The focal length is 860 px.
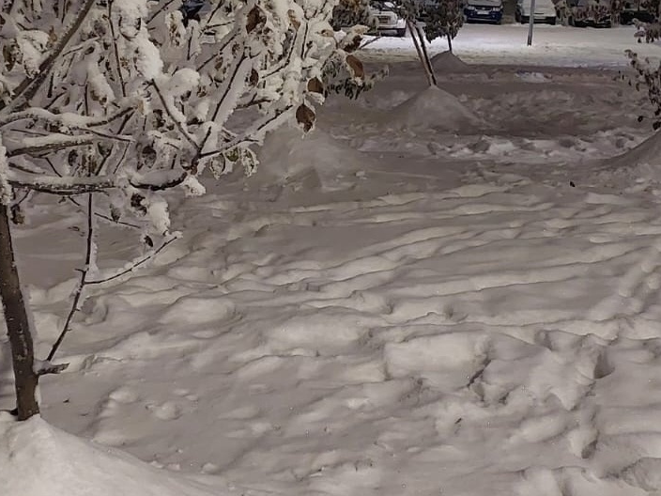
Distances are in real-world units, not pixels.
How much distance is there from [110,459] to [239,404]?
120cm

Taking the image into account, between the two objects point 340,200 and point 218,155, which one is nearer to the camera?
point 218,155

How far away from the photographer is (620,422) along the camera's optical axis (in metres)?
3.65

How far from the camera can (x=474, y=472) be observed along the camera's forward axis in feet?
10.8

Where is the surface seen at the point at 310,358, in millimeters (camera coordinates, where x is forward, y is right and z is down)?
(4189, -100, 535)

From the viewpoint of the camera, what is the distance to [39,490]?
2.30m

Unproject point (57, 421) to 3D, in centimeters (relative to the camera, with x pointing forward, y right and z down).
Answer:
(361, -115, 73)

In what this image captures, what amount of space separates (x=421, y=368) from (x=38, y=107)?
2.25m

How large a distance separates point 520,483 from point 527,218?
3.48 metres

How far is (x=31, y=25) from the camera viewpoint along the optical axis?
2795 mm

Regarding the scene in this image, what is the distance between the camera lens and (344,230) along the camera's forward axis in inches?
242

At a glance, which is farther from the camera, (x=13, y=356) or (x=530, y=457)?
(x=530, y=457)

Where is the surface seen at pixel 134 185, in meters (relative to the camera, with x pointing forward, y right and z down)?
(2.61, -0.60, -0.19)

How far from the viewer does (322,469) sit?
10.8ft

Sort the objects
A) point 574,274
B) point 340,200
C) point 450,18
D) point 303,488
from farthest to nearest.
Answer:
point 450,18
point 340,200
point 574,274
point 303,488

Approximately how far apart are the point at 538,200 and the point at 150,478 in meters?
4.91

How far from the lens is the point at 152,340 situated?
432cm

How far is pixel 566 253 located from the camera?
5.69 m

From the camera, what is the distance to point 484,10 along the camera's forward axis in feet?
108

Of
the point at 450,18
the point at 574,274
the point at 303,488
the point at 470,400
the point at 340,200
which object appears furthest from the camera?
the point at 450,18

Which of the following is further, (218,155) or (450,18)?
(450,18)

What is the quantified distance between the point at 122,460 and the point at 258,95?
4.04ft

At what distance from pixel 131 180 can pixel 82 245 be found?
343 cm
